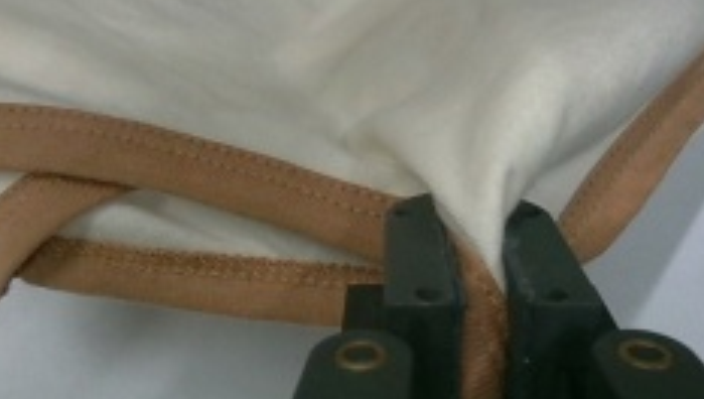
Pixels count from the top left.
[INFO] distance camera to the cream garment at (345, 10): 17.7 centimeters.
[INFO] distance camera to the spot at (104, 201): 11.6 centimeters.
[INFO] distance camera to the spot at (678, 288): 14.6 centimeters.
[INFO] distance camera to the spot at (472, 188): 10.1 centimeters.
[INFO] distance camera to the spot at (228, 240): 12.4 centimeters.
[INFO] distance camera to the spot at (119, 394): 15.1 centimeters.
